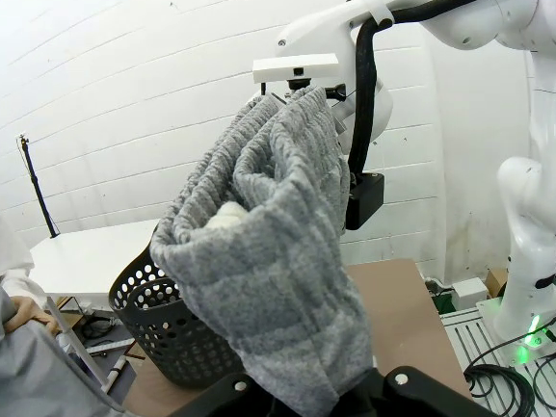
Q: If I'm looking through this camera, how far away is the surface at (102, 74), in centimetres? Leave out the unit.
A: 161.0
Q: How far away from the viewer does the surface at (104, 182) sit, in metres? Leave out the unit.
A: 1.815
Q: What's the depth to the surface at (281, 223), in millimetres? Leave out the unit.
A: 78
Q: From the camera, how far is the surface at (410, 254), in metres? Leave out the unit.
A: 1.766
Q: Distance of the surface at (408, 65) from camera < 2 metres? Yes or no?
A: Yes.
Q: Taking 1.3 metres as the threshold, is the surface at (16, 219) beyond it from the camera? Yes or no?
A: Yes.
